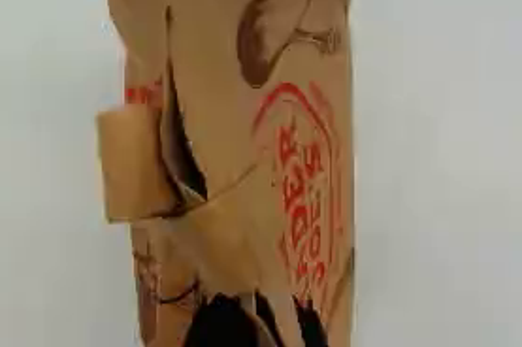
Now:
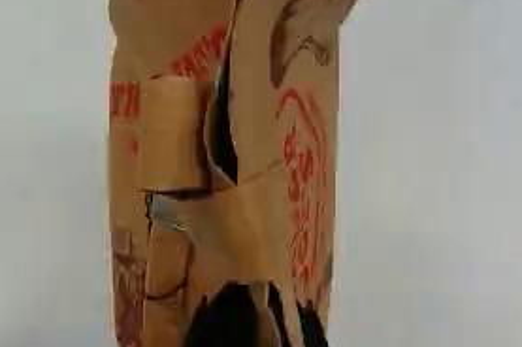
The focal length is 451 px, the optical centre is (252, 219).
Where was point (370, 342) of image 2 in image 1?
out of view
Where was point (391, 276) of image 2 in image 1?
[468, 319]
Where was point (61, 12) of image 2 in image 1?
out of view
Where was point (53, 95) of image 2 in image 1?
out of view
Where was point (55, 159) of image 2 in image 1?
out of view
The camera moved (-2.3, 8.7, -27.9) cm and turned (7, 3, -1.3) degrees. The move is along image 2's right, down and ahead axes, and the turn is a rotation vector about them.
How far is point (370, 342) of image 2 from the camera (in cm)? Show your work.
In image 1: out of view, so can't triangulate
Depth by eye ≈ 80.0 cm
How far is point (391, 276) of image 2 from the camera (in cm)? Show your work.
In image 1: (468, 319)
Lens distortion: small
Without the rotation = (468, 319) rotated by (-7, -3, 1.3) degrees = (444, 380)
Parallax in y = 380 - 276 = 104 px
Pixels from centre = 380 - 219 = 161 px
Depth = (focal length * move down - pixels from centre * move ahead) / parallax = (451 * 8.7 - 161 * (-27.9)) / 104 = (3923.7 - (-4491.9)) / 104 = 8415.6 / 104 = 80.9 cm
